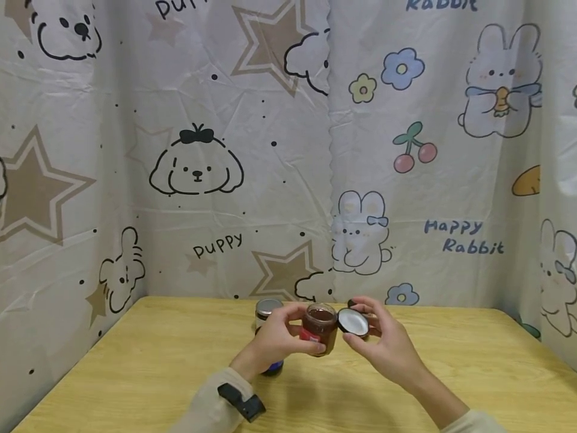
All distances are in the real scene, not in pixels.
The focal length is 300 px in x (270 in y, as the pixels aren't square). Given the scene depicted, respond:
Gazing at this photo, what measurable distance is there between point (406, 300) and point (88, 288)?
78.1 cm

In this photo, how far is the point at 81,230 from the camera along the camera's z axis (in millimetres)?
592

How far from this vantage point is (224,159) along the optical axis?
2.404ft

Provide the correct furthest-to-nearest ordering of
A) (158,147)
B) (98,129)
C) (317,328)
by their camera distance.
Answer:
(158,147) → (98,129) → (317,328)

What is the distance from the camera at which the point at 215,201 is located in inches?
29.98

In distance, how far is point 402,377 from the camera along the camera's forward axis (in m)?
0.389

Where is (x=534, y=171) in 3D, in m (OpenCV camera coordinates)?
(0.581, -0.118, 0.725)

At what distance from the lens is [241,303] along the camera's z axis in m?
0.818

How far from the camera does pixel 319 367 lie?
600 millimetres

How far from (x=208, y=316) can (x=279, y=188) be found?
409mm

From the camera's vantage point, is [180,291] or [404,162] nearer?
[404,162]

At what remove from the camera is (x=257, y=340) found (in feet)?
1.534

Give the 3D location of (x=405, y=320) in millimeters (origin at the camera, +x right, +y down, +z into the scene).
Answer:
(298, 297, 769)

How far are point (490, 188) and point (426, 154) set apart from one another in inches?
7.27

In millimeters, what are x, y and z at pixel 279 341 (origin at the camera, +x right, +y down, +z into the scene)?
(-14, 215, 454)

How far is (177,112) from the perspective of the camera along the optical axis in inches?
27.05

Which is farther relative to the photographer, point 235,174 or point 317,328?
point 235,174

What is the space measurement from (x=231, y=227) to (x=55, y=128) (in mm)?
430

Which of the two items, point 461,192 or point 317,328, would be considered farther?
point 461,192

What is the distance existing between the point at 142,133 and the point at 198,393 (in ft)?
2.041

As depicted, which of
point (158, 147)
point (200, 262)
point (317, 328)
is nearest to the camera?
point (317, 328)

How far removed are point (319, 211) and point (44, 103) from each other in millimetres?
615

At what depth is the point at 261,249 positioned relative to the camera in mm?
786
